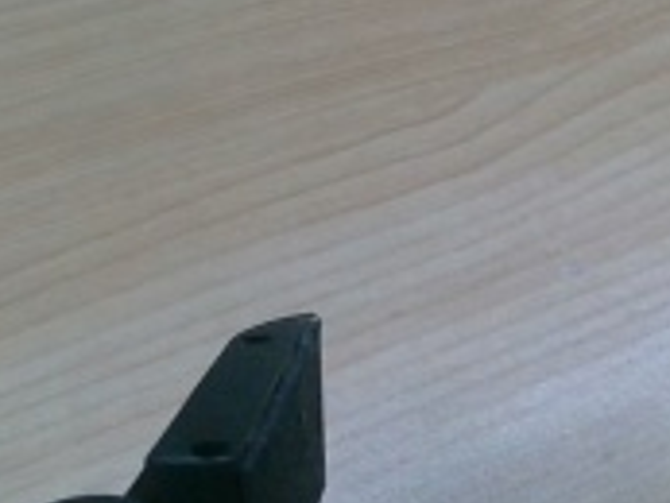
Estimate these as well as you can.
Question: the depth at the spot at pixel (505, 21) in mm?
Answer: 218

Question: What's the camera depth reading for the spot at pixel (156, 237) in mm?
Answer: 188

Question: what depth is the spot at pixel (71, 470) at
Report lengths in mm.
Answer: 157

